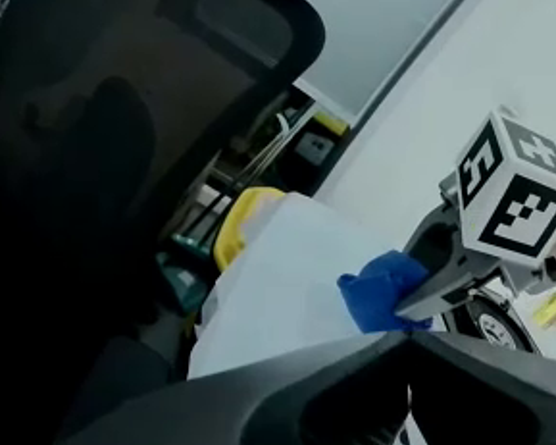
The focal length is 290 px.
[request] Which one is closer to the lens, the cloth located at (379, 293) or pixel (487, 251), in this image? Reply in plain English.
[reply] Should be pixel (487, 251).
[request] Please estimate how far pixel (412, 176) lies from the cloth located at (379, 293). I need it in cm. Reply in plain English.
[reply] ~86.8 centimetres
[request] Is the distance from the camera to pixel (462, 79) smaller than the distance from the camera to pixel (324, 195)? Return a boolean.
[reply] True
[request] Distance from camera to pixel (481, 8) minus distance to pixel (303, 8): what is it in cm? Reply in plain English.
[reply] About 27.4 centimetres further away.
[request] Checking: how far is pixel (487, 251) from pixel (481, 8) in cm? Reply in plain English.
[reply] Close to 98.6 centimetres.
